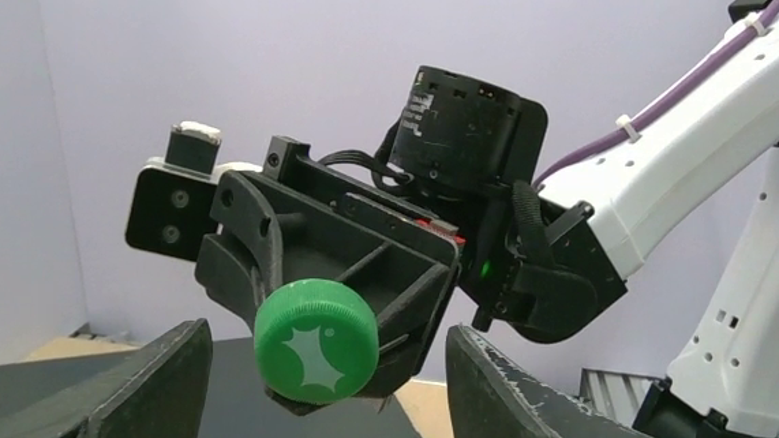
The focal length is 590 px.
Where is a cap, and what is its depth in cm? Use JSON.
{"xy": [317, 336], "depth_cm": 14.0}
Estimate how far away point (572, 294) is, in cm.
30.3
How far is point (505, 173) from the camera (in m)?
0.296
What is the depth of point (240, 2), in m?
0.717
